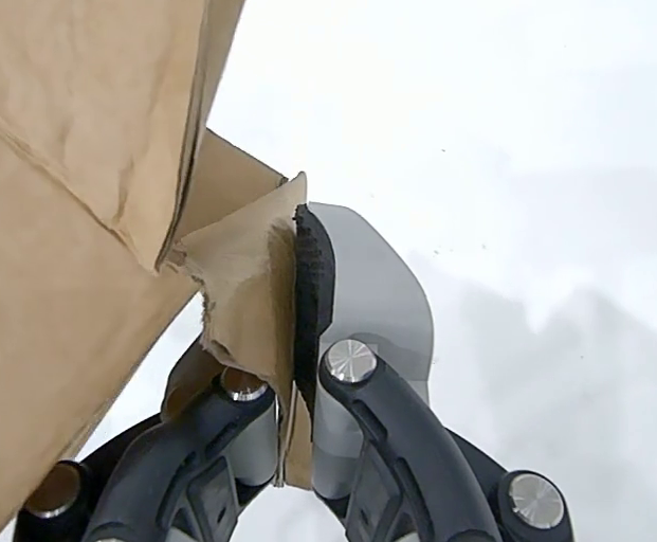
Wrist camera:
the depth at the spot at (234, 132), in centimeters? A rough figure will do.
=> 38 cm
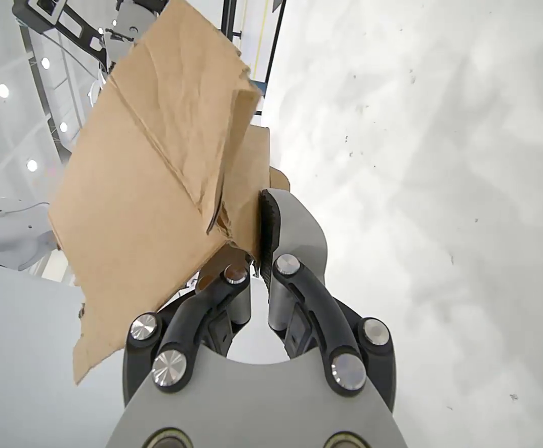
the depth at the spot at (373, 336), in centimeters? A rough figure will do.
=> 7 cm
